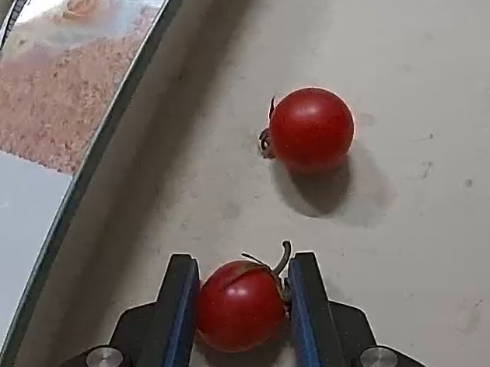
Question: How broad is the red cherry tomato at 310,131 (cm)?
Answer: 2.2 cm

